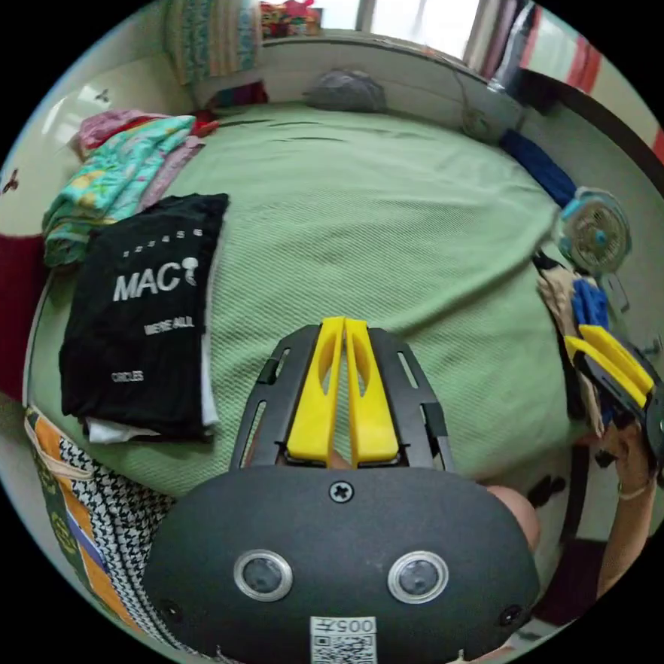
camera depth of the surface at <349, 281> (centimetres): 36.6
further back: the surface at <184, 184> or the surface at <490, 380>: surface at <184, 184>
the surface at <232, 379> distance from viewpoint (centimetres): 30.2
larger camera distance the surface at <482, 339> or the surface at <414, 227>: surface at <414, 227>
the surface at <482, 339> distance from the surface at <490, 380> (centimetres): 8.0
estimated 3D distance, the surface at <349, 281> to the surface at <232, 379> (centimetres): 25.4
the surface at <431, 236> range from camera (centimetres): 42.1
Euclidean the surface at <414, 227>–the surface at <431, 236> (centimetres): 4.4
